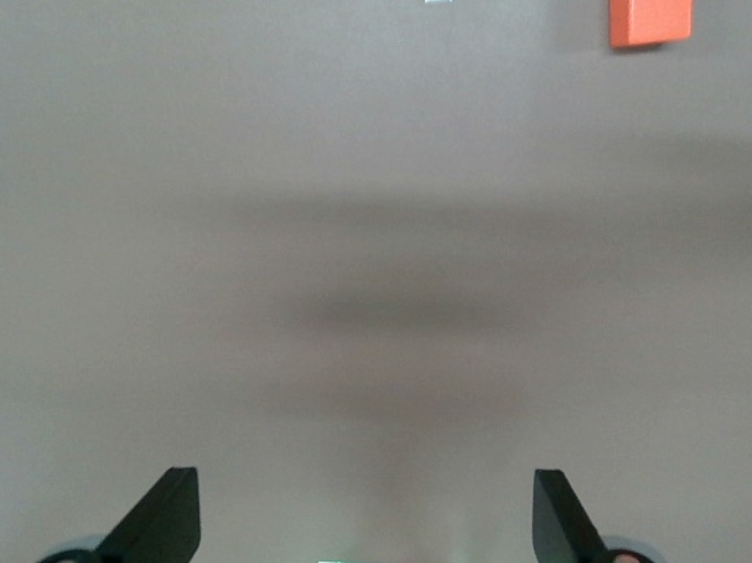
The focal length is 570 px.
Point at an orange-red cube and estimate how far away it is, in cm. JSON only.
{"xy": [651, 5], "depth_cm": 44.9}
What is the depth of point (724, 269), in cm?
56.0
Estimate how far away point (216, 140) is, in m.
0.53
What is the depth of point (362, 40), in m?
0.50
